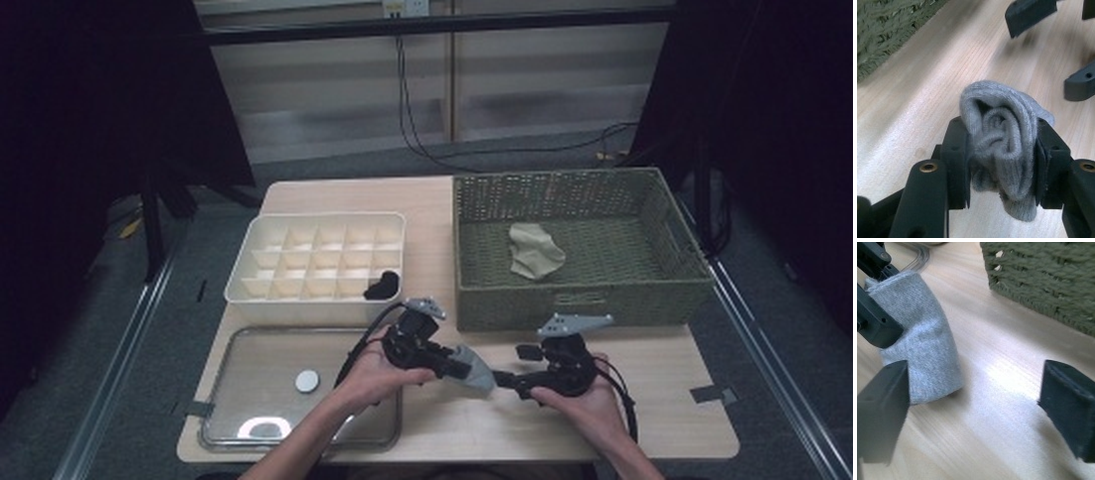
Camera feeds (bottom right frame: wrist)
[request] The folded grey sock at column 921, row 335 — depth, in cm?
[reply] Close to 12.1 cm.
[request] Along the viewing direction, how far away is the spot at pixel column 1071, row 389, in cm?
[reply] Estimated at 7.6 cm.
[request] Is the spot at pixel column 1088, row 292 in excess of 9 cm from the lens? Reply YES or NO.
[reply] YES.
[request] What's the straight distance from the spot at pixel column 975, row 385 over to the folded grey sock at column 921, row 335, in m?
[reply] 0.048 m
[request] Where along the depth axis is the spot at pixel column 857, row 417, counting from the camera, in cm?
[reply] 6.0 cm from the camera.
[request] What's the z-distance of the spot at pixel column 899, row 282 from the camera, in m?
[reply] Roughly 0.115 m.
